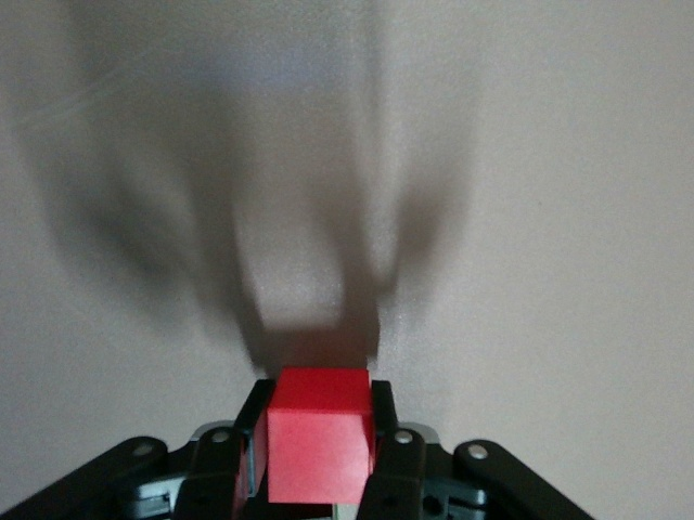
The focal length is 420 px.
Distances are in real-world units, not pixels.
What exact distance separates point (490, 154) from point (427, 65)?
34mm

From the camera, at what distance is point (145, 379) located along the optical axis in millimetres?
169

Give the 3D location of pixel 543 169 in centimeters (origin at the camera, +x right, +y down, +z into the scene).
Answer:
(6.3, -3.1, 13.7)

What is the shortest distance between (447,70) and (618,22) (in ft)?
0.16

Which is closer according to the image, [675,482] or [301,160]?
[301,160]

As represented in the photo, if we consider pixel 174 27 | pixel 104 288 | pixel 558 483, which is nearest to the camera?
pixel 174 27

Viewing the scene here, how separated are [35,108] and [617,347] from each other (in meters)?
0.23

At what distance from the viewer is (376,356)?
0.559ft

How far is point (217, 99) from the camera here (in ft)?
0.41

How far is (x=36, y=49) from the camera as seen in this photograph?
4.52 inches

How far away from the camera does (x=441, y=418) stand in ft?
0.61

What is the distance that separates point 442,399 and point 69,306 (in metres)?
0.15

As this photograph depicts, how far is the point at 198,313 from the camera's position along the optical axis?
156 millimetres

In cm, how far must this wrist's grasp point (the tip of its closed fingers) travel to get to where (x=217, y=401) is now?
4.7

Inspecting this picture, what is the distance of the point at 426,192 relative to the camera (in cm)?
13.9

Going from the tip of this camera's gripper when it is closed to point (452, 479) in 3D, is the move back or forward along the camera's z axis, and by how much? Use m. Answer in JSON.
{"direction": "back", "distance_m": 0.057}

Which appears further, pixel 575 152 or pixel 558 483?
pixel 558 483

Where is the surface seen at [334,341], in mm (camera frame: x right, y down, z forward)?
(-6, 30, 166)

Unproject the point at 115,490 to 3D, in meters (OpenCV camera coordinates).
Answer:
(-0.054, 0.052, 0.096)

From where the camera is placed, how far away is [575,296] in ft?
0.53

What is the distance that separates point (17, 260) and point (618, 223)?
8.19 inches

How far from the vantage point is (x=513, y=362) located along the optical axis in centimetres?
17.5

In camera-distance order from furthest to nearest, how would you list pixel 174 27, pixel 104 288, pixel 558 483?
pixel 558 483
pixel 104 288
pixel 174 27

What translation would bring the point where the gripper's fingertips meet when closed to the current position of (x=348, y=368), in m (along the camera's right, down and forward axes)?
(0.010, -0.020, 0.007)

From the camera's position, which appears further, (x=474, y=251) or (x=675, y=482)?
(x=675, y=482)

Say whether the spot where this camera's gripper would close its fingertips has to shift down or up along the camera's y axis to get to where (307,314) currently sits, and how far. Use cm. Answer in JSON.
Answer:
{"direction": "up", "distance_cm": 4.3}

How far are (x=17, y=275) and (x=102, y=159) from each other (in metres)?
0.05
